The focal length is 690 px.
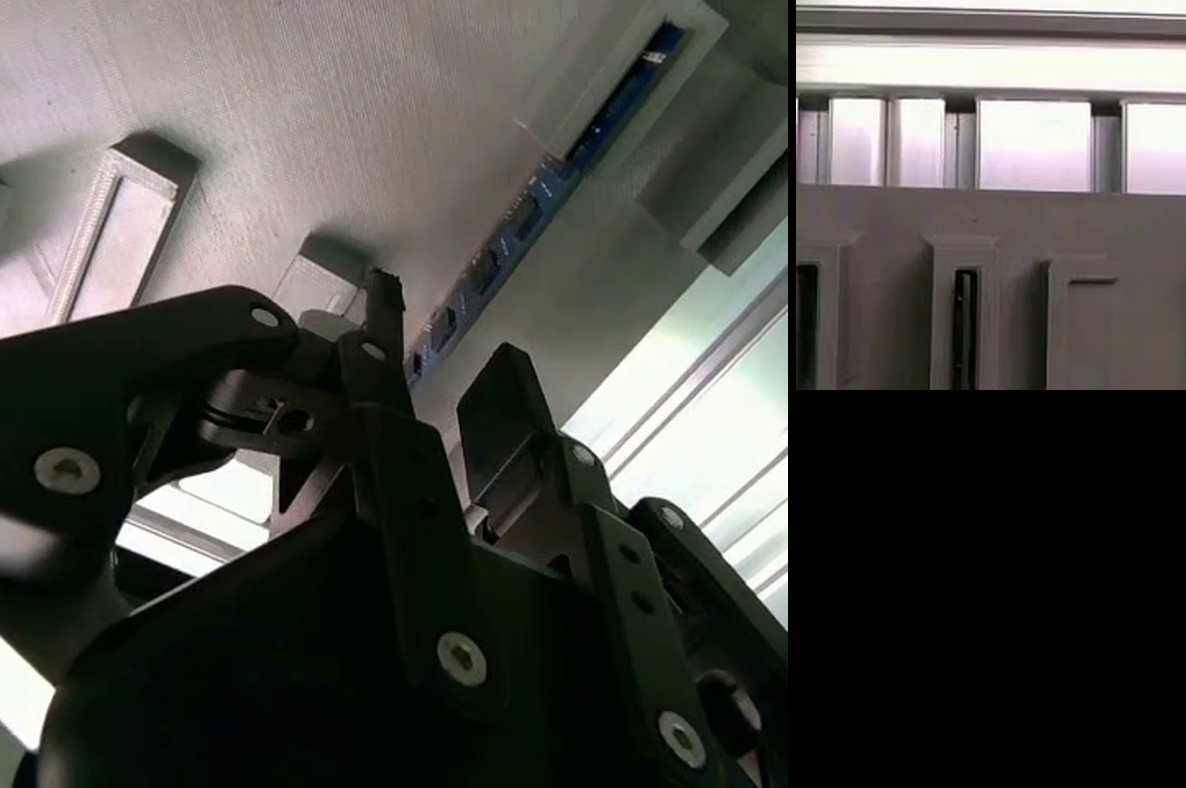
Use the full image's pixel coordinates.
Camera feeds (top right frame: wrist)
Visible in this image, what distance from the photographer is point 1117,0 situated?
0.19 m

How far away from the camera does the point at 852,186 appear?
176 mm

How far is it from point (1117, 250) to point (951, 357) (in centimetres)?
5.4

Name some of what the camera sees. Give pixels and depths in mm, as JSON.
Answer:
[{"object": "grey holder", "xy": [888, 230], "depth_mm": 176}]

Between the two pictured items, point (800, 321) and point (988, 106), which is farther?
point (988, 106)

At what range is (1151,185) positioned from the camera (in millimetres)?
191

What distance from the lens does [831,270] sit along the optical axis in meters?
0.15

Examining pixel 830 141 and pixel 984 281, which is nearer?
pixel 984 281

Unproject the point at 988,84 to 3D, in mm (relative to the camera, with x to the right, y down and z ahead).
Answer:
(-1, -30, 188)

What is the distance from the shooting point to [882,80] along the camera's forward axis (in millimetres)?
184

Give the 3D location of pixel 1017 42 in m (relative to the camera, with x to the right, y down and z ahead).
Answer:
(0.007, -0.042, 0.192)

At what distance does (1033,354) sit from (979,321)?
29 mm

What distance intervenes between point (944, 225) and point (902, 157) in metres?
0.02

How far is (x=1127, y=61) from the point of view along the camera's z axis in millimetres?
193

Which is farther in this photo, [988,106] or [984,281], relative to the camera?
[988,106]

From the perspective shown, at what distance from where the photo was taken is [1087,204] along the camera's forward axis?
18.2 centimetres

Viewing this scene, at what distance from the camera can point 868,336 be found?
0.572 feet
